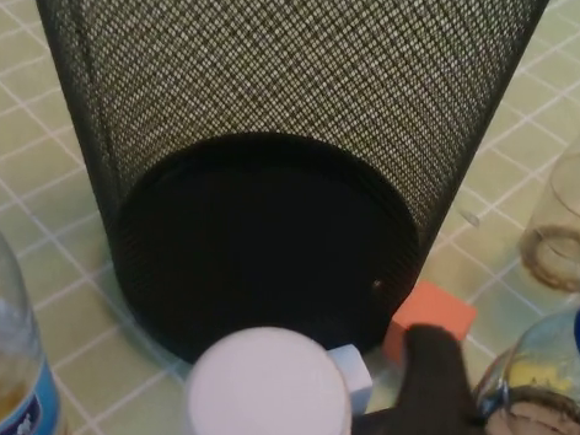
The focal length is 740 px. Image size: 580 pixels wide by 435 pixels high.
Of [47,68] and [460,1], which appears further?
[47,68]

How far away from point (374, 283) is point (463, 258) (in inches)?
4.63

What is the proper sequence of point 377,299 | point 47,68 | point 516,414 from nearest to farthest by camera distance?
point 516,414 < point 377,299 < point 47,68

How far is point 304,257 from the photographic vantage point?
32.7 cm

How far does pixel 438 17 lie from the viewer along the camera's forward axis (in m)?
0.235

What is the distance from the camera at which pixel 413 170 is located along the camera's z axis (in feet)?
1.015

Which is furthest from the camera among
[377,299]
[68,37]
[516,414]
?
[377,299]

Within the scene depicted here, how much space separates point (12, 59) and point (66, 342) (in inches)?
10.38

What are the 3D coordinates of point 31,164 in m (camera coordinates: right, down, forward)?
(-0.170, -0.035, 0.498)

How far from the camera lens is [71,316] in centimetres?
41.8

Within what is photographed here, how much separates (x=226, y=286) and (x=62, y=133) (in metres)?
0.236

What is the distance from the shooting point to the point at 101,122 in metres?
0.293

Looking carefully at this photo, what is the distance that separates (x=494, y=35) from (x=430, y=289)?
174 millimetres

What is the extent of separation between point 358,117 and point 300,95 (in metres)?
0.023

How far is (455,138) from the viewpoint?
0.309 m

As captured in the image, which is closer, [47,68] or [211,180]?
[211,180]

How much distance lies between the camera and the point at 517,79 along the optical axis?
1.929 ft

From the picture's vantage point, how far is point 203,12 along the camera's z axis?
0.723 ft

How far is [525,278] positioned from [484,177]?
0.288 feet

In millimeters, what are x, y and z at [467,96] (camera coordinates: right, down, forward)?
(69, -47, 287)

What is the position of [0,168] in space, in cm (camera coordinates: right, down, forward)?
(-18.8, -3.2, 49.4)

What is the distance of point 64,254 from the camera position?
0.448m
